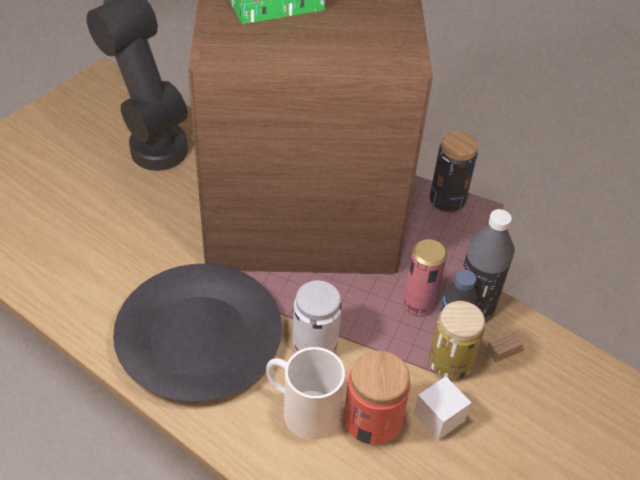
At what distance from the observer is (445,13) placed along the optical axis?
332.4cm

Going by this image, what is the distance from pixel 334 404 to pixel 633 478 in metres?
0.440

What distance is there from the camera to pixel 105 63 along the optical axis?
5.873ft

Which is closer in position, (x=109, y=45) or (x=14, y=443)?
(x=109, y=45)

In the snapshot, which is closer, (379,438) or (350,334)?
(379,438)

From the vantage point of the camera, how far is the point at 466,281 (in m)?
1.283

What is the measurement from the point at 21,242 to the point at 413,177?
67.3 centimetres

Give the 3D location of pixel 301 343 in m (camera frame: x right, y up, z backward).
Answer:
(-0.028, -0.156, -1.307)

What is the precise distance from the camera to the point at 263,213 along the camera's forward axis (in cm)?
133.7

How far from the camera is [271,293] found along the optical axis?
141.5 centimetres

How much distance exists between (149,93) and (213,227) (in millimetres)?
301

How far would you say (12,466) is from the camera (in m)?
2.034

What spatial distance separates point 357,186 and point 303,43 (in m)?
0.232

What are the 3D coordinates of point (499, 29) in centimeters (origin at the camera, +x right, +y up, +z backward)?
(67.6, 79.2, -327.1)

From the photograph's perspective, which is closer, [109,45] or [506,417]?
[506,417]

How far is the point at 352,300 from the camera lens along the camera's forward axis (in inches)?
55.63

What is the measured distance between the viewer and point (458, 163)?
1.457 meters
